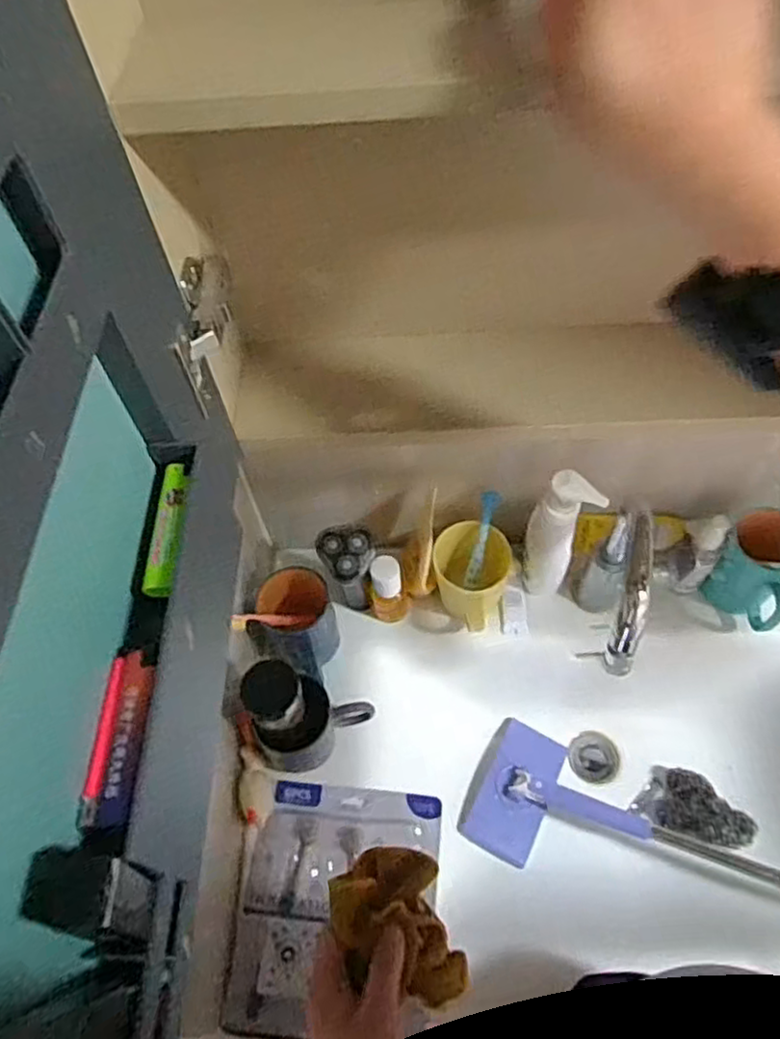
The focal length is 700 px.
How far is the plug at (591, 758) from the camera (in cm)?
88.0
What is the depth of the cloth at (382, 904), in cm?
47.7
